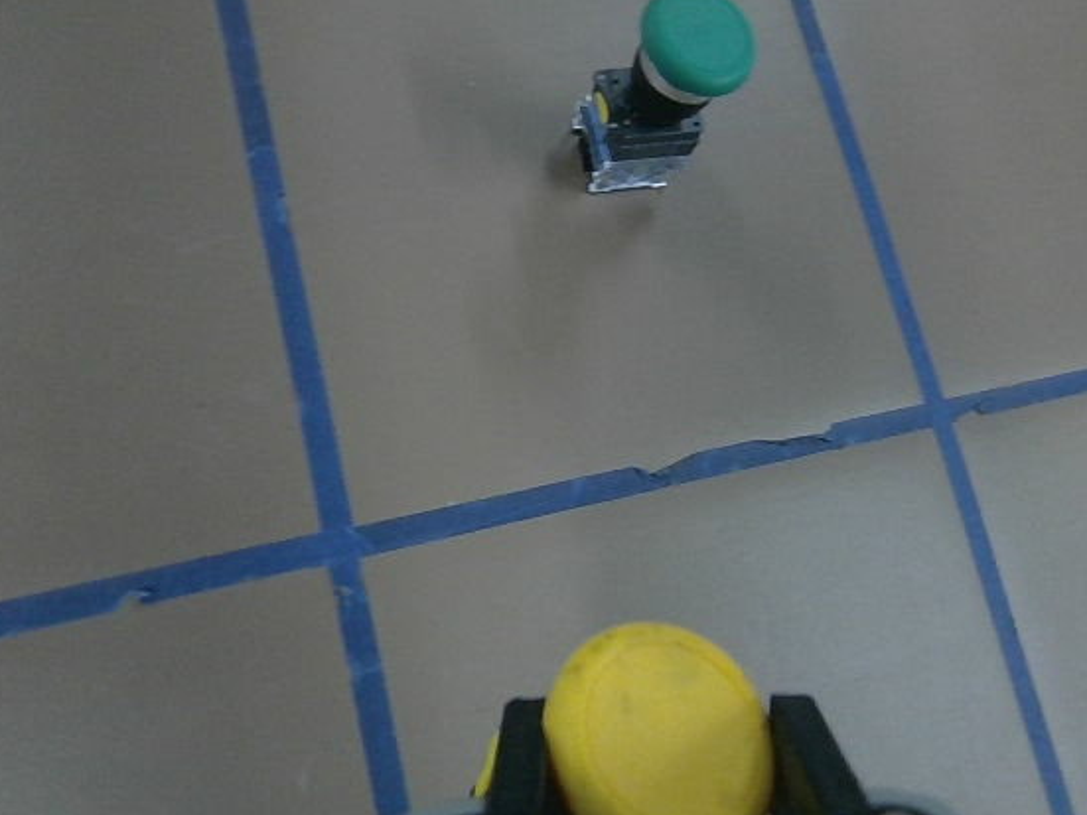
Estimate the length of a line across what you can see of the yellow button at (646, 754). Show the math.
Physical size ~ 3.5 cm
Edge pixels: (561, 783), (763, 716)
Size in pixels = sqrt((763 - 561)**2 + (783 - 716)**2) = 213 px
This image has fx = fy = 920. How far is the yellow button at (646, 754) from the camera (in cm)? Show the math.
Depth = focal length * physical size / size in pixels = 920 * 3.5 / 213 = 15.1 cm
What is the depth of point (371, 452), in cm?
29.7
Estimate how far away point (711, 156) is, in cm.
36.4
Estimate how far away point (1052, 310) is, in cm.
40.2
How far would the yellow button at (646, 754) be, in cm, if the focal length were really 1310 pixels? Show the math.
Depth = focal length * physical size / size in pixels = 1310 * 3.5 / 213 = 21.5 cm
